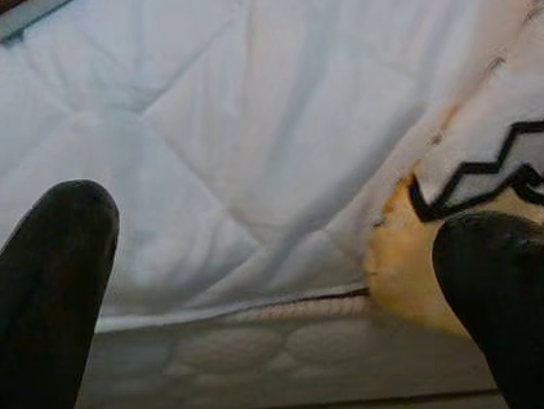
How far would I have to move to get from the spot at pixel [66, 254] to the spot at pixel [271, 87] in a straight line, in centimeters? Just about 21.0 cm.
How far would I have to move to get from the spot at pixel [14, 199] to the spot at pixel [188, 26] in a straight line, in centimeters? Just about 12.9 cm.
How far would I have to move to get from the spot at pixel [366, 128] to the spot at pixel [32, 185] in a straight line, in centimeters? Just about 17.0 cm.
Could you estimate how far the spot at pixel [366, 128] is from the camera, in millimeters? Looks like 269 mm.
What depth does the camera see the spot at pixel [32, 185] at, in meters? The spot at pixel [32, 185] sits about 0.250 m away.
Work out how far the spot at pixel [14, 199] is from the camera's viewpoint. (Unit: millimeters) 249 mm from the camera.
